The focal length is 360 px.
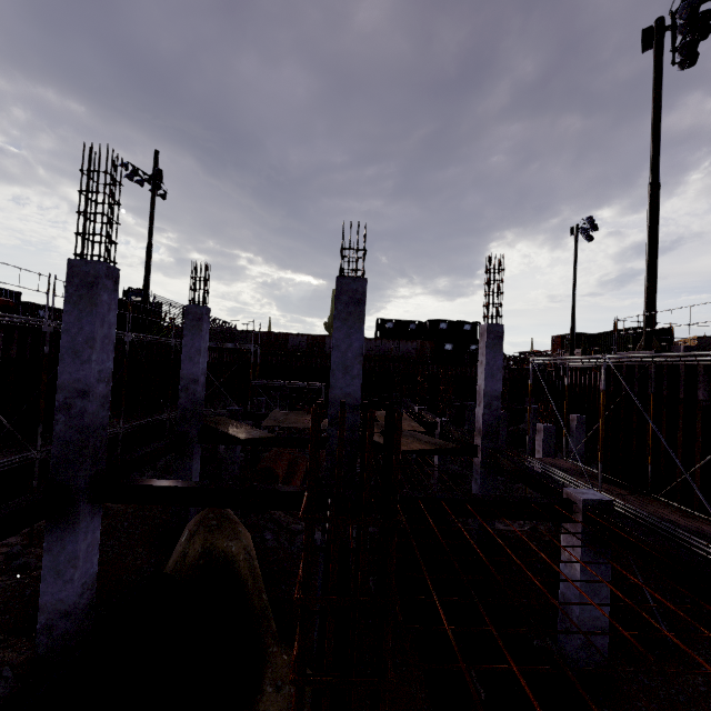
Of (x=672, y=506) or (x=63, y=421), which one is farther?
(x=672, y=506)

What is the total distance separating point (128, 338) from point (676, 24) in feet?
74.5

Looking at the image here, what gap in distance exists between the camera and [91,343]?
659cm

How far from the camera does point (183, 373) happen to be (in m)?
11.5

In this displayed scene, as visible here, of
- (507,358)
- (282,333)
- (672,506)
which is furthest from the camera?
(507,358)

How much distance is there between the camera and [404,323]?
44.2 meters

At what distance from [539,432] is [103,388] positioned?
17611 millimetres

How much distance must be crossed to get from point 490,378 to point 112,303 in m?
10.7

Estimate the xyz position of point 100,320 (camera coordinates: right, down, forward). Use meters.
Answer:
(-4.83, -0.66, 6.74)

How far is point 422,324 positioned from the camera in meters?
44.3

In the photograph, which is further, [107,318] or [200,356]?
[200,356]

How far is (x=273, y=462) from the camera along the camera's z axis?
16.8 m

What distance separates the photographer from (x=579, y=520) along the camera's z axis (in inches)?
273

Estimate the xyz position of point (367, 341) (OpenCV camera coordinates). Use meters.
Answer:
(1.28, -1.52, 39.03)

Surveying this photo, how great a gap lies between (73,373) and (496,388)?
1130 centimetres

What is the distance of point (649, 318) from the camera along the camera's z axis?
11.7 m

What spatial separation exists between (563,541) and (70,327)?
10.6 metres

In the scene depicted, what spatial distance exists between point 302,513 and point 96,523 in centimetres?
746

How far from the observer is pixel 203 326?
1172 centimetres

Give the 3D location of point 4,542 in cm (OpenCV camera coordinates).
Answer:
(-1056, 564, 1071)

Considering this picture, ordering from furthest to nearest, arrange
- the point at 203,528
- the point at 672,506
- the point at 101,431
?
the point at 672,506 > the point at 203,528 > the point at 101,431

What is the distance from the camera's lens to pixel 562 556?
737 centimetres

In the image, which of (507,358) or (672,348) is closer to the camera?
(672,348)
